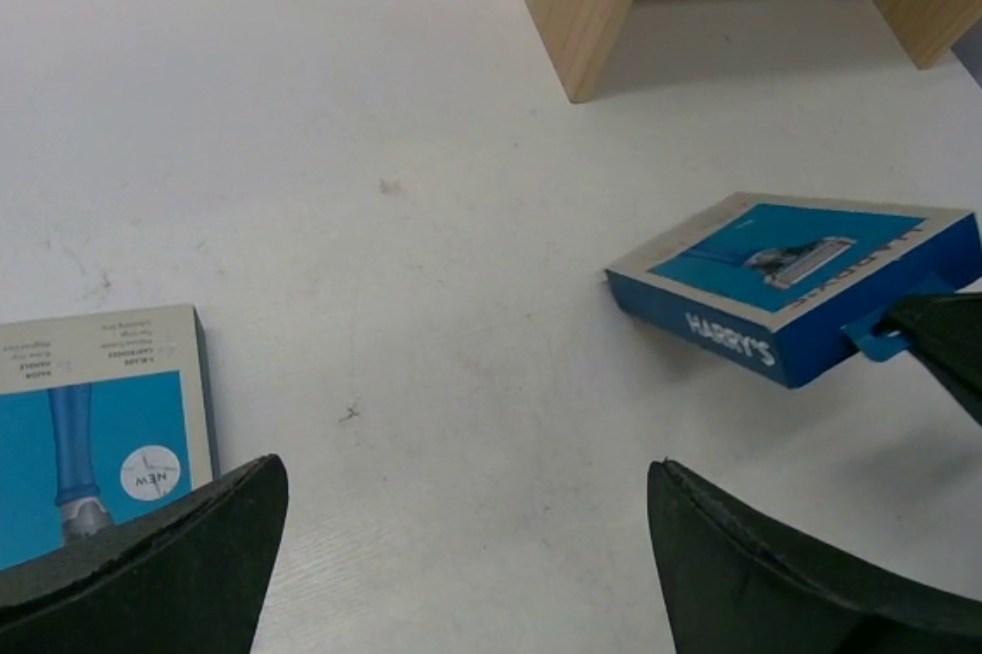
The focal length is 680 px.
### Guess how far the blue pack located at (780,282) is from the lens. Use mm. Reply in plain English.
The blue pack located at (780,282) has a depth from the camera of 333 millimetres.

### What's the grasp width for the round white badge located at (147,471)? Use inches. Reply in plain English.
Width-wise, the round white badge located at (147,471) comes in at 1.1 inches.

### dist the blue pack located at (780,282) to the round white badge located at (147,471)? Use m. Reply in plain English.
Between the blue pack located at (780,282) and the round white badge located at (147,471), the distance is 0.331 metres.

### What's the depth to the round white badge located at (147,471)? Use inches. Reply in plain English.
From where the picture was taken, the round white badge located at (147,471) is about 13.5 inches away.

